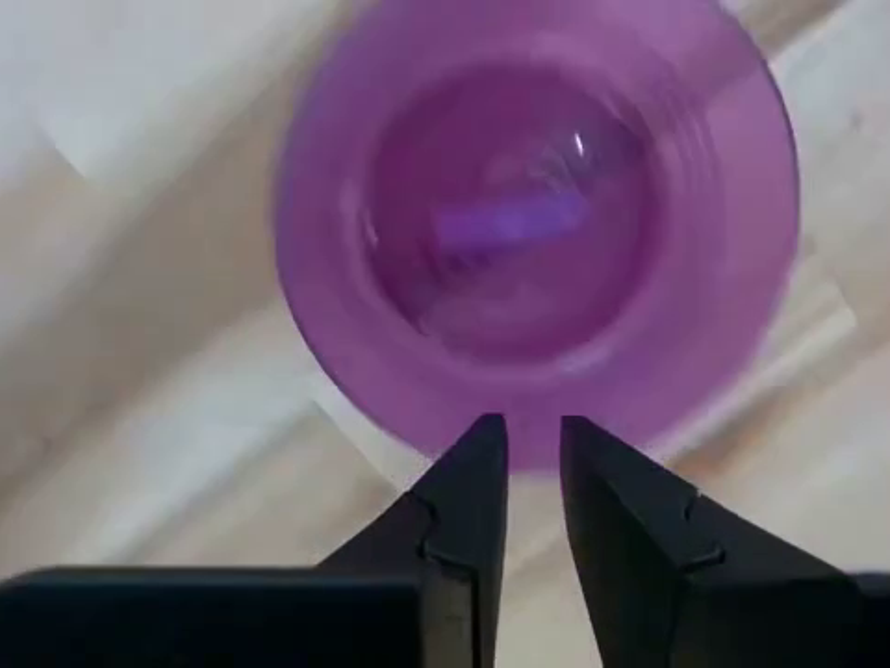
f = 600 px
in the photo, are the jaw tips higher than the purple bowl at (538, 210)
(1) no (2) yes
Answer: 1
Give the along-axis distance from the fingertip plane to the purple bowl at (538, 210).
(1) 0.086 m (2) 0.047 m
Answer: 1
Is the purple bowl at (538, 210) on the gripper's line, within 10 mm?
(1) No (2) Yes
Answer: 1
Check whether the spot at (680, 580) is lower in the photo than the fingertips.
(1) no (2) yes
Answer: 2
